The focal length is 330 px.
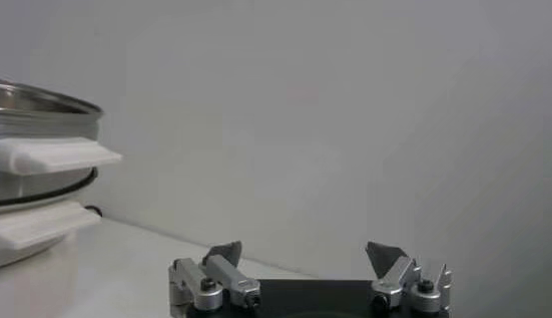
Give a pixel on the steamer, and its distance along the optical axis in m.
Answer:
(25, 165), 0.235 m

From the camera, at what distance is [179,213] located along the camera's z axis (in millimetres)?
605

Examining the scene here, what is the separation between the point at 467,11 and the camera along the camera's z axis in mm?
493

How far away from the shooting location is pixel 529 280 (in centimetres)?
52.8

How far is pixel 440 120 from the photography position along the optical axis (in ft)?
1.70

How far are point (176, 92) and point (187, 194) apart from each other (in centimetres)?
18.0

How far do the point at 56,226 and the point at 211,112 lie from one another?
0.34 metres

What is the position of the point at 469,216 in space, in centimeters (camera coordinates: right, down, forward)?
(32.4, 9.6, 53.0)

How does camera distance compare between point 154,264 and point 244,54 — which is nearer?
point 154,264

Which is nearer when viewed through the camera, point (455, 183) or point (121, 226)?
point (455, 183)

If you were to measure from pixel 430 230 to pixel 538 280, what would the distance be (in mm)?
202

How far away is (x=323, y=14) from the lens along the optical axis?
527 millimetres

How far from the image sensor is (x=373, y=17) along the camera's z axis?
0.52 metres

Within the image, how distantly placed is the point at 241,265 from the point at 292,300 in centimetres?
44.1

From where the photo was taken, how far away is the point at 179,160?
0.59 meters

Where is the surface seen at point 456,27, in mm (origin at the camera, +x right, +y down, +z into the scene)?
(278, -202, 498)

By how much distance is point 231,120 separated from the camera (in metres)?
0.57

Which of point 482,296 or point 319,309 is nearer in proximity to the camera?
point 319,309
